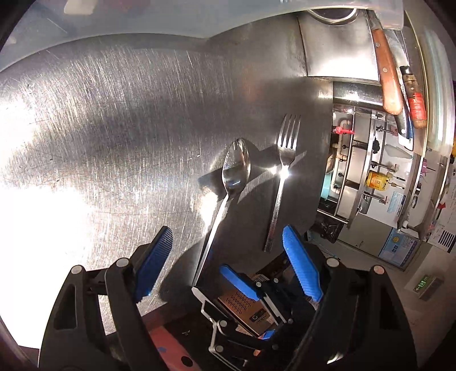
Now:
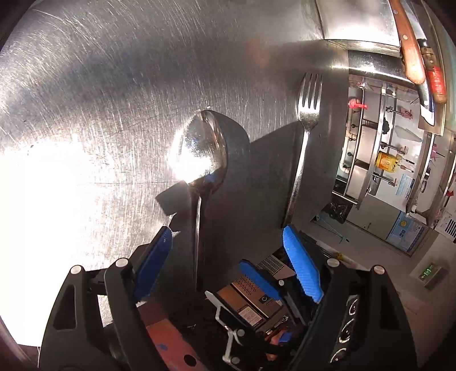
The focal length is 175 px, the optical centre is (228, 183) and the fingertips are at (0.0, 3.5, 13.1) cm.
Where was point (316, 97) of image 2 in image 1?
[293, 137]
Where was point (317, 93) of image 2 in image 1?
[295, 133]
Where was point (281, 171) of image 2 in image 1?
[262, 200]
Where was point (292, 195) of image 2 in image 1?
[272, 221]
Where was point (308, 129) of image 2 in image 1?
[286, 164]
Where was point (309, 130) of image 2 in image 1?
[287, 165]
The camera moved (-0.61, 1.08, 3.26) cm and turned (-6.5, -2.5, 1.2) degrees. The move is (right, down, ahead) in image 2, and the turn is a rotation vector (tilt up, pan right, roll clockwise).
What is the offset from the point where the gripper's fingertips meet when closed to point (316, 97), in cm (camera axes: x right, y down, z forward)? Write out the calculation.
In image 1: (293, 137)
Lens distortion: too large to triangulate
Depth by eye ≈ 15.0 cm
Right of the camera ≈ 9.2 cm
Down from the camera ≈ -9.0 cm
Offset = (right, down, depth) − fingertips = (9.2, -9.0, 15.0) − (0.0, 3.5, 13.1) = (9.2, -12.5, 1.9) cm
Between the fingers? no
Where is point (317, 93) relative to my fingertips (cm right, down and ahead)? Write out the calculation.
In image 1: (295, 133)
Lens distortion: too large to triangulate
Depth by eye ≈ 15.0 cm
Right of the camera ≈ 9.4 cm
Down from the camera ≈ -9.5 cm
Offset = (right, down, depth) − fingertips = (9.4, -9.5, 15.0) − (0.0, 3.5, 13.1) = (9.4, -13.0, 1.9) cm
Between the fingers? no
